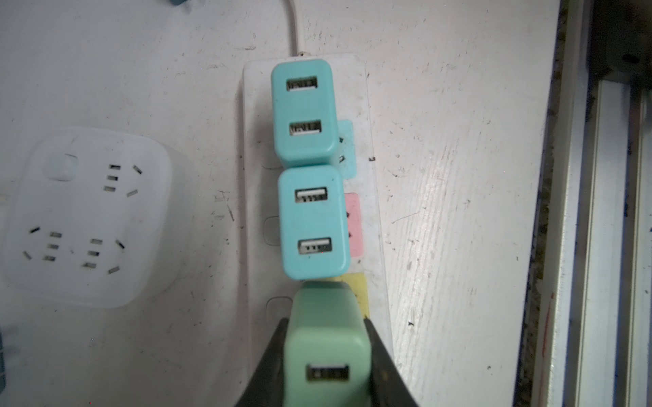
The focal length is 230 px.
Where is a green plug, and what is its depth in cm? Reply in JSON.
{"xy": [327, 352], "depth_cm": 6.5}
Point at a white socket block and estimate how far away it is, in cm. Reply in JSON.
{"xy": [96, 229], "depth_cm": 13.3}
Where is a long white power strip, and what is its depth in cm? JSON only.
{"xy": [272, 289], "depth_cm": 12.7}
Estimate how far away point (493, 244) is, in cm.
15.7
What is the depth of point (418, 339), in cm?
15.0
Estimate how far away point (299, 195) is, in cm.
9.0
